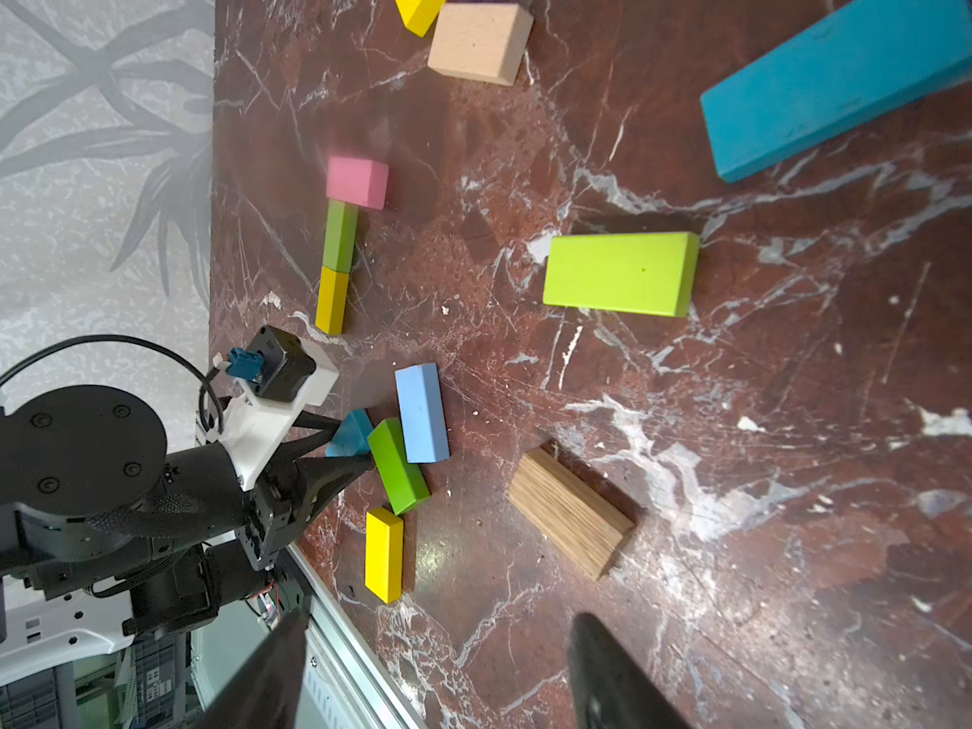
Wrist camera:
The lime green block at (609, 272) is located 152 mm from the end effector's fingertips.
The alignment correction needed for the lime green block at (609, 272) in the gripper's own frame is 73 mm to the right and 45 mm up.
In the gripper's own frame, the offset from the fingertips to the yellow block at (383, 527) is 42 mm to the left, 148 mm down and 184 mm forward.
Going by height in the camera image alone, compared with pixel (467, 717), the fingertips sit higher.
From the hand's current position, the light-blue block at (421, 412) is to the left.
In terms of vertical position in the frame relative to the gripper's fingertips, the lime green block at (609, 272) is further up.
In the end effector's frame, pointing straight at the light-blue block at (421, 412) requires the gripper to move down.
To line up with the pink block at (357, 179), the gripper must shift left.
